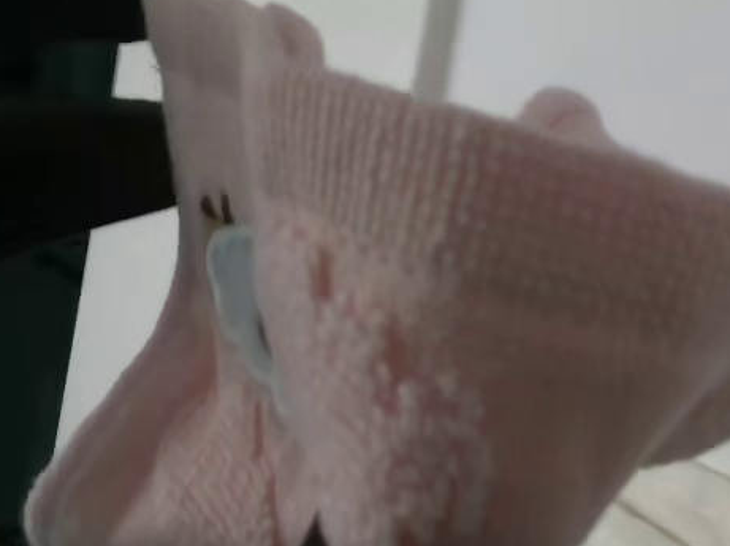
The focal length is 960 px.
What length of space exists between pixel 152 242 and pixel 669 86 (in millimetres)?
408

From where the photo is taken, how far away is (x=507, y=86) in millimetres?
407

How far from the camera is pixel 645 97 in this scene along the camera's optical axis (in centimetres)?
35.0

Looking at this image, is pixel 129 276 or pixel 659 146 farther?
pixel 129 276

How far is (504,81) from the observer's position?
1.338ft

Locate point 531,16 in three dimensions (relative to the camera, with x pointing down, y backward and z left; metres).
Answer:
(-0.106, -0.398, -0.069)

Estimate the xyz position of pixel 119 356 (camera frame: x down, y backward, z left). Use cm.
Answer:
(6.0, -69.5, 17.5)

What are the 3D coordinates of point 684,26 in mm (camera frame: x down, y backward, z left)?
(-87, -338, -112)

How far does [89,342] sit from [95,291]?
0.039m

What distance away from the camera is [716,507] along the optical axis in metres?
0.316

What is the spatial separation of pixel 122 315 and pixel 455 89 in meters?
0.357

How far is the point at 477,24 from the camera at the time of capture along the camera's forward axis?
1.388 ft

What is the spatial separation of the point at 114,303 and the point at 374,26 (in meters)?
0.325

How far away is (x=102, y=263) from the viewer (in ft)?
2.391

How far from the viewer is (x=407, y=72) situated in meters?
0.461

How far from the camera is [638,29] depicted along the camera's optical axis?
0.354m

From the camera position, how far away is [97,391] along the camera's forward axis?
726 mm

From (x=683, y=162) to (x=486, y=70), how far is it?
0.112 metres

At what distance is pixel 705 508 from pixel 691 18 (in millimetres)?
168

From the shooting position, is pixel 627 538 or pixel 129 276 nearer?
pixel 627 538
